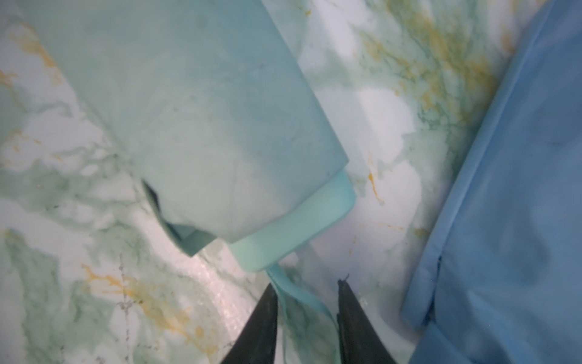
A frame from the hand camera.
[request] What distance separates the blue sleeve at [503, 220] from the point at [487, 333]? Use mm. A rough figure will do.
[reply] 39
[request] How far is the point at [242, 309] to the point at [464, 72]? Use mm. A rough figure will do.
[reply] 161
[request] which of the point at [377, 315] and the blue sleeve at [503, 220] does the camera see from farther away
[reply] point at [377, 315]
